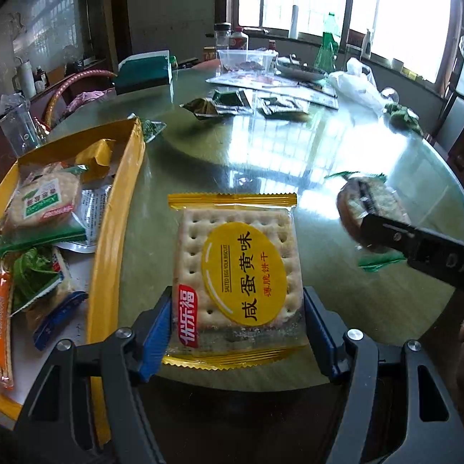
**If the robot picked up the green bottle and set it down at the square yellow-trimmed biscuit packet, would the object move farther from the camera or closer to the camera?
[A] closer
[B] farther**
A

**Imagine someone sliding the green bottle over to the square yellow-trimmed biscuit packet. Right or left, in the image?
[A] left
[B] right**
A

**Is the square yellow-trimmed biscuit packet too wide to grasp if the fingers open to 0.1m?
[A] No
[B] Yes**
A

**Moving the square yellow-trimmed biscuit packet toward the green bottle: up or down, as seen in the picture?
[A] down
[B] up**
B

